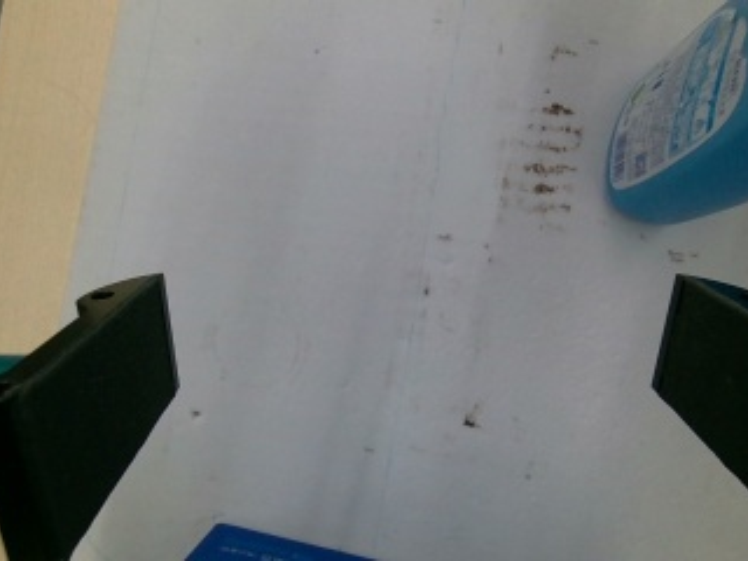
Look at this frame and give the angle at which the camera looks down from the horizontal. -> 86°.
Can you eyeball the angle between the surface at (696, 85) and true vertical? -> 1°.
